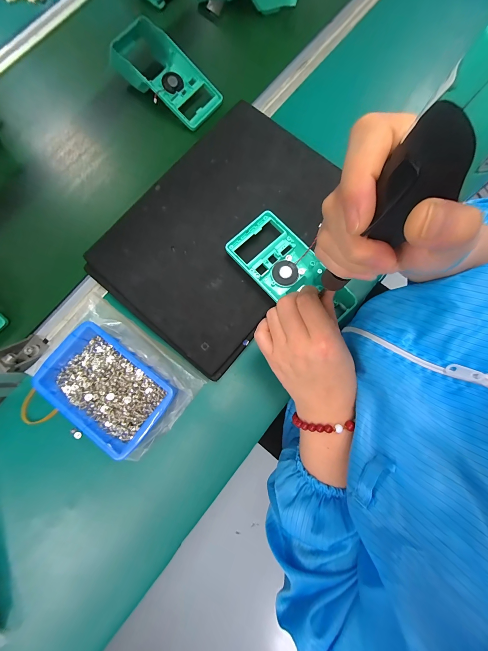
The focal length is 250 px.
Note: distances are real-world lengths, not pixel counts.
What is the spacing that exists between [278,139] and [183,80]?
208 millimetres

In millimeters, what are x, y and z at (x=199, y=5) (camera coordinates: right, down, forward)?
(-83, -596, 470)

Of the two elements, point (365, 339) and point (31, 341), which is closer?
point (365, 339)

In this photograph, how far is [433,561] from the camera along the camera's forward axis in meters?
0.156

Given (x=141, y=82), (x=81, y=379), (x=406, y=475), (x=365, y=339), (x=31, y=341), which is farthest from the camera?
(x=141, y=82)

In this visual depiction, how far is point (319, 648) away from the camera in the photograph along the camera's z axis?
0.695 ft

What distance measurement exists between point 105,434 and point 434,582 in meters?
0.312

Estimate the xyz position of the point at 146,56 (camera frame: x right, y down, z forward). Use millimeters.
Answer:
(-173, -474, 446)

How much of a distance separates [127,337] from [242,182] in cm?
27.8

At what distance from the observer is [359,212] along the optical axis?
0.122 meters

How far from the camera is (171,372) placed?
33.8 centimetres

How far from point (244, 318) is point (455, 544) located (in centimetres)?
26.4

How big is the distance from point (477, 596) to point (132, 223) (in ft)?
1.529

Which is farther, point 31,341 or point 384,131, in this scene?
point 31,341

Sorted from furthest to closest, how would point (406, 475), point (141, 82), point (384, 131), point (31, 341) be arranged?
point (141, 82) > point (31, 341) > point (406, 475) > point (384, 131)

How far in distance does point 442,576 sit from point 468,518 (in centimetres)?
3.7

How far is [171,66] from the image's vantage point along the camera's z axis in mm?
431

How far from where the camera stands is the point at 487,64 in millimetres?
75

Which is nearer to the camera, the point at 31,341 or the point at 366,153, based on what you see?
the point at 366,153

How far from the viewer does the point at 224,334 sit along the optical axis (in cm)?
32.9

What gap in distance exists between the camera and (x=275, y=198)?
0.360 m

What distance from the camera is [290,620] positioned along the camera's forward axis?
24.2cm

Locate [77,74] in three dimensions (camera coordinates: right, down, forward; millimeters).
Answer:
(-326, -490, 493)
